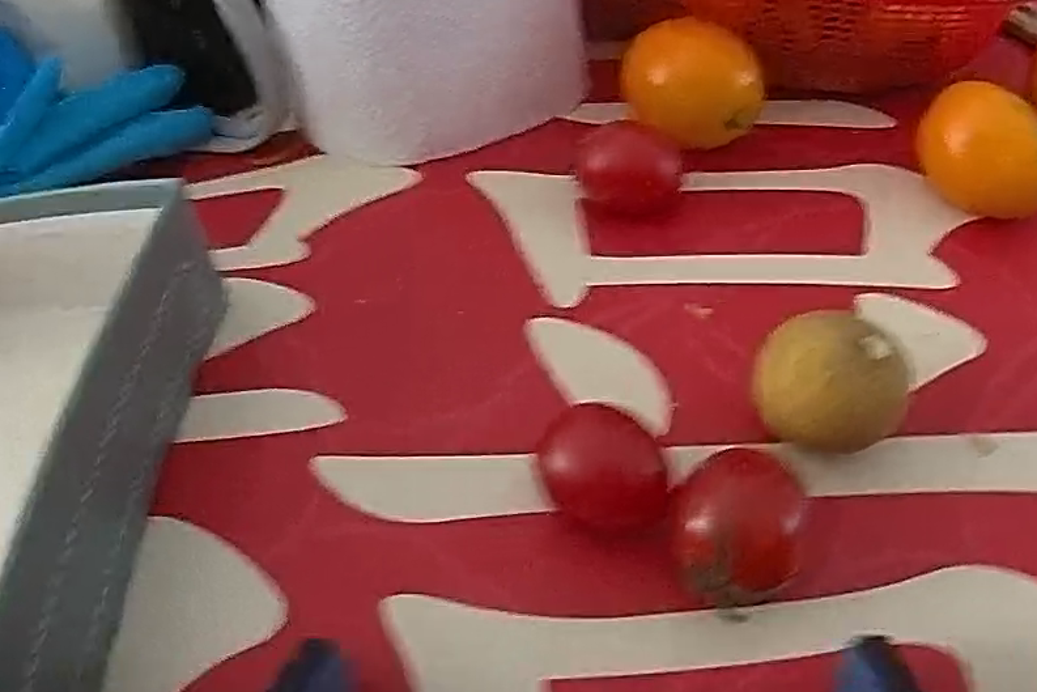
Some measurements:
Which is nearer to bumping into the bottom border of the picture: the small red tomato seen at (600, 462) or the red cherry tomato seen at (629, 173)?
The small red tomato
If this photo were flipped upside down, would the small red tomato seen at (600, 462) appear above the red cherry tomato seen at (629, 173)?
Yes
Which object has less sideways clearance from the picture's right border, the tangerine seen at (986, 149) or the red cherry tomato seen at (629, 173)?
The tangerine
Rotate the picture 90 degrees clockwise. Does the small red tomato seen at (600, 462) end up below or above the tangerine seen at (986, 149)?
Above
